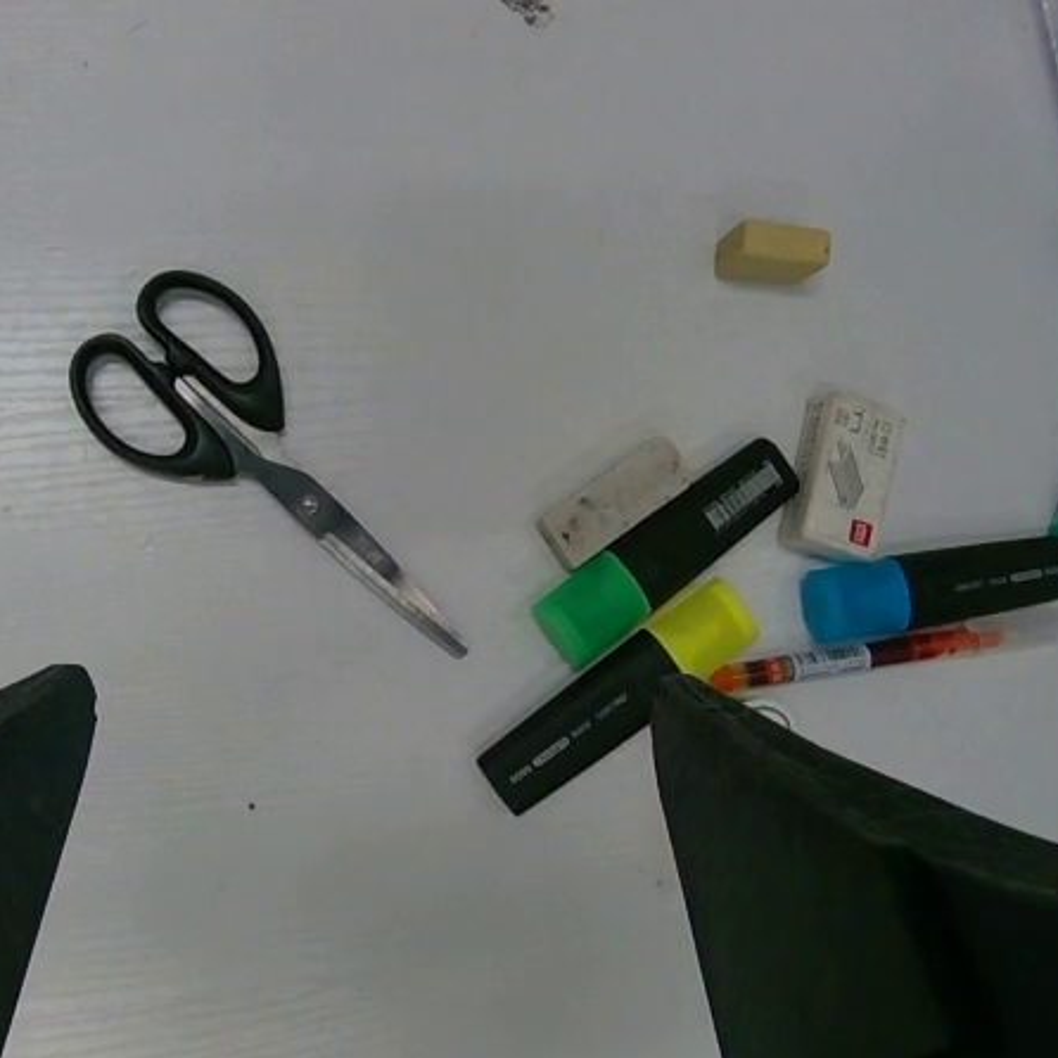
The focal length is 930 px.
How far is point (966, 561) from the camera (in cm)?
32.7
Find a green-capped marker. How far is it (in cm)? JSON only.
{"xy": [670, 549], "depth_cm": 31.0}
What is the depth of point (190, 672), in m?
0.299
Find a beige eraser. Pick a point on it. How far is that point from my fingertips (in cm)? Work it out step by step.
Where the fingertips would meet: pixel (366, 689), depth: about 14.9 cm
Beige eraser: pixel (772, 250), depth: about 31.3 cm
Forward = object depth - fingertip depth = 31.3 - 14.9 = 16.4 cm
Right of the fingertips: about 13.2 cm
Down from the fingertips: about -13.0 cm
Total distance = sqrt(forward^2 + right^2 + down^2) = sqrt(16.4^2 + 13.2^2 + (-13.0)^2) = 24.7 cm
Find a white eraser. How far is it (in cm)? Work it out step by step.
Location: (610, 499)
Edges: (549, 546), (679, 453)
Size in the image = sqrt((679 - 549)^2 + (546 - 453)^2) = 160 px
Real size: about 5.6 cm
Depth = focal length * real size / size in the image = 930 * 5.6 / 160 = 32.5 cm
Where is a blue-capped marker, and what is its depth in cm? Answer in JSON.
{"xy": [945, 584], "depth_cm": 32.4}
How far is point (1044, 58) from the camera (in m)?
0.354
